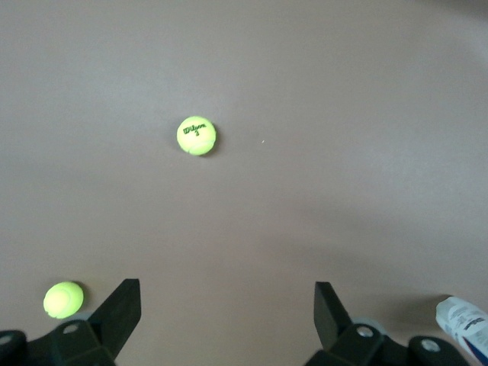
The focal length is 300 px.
camera to the tennis ball at (197,133) distance pls
I need it in centimetres. Leave out the unit. Answer: 50.6
The tennis ball at (197,133) — how wide is it in reality in centimetres? Leave out the unit. Answer: 6.7
